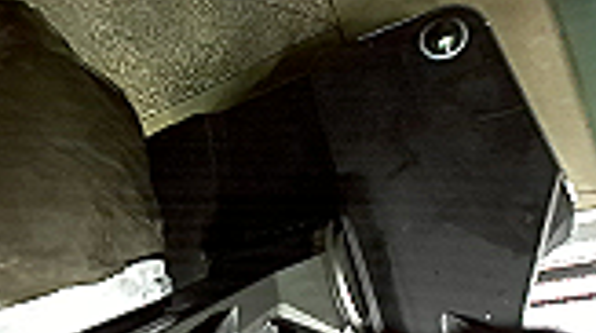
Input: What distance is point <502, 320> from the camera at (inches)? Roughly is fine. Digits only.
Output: 13
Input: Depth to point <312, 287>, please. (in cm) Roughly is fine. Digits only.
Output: 31
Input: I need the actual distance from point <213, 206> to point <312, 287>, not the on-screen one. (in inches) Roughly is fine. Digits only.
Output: 11
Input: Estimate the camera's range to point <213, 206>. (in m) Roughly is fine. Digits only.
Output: 0.52
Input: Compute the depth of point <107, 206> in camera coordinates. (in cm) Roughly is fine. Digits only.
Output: 33
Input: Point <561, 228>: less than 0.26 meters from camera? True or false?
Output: False
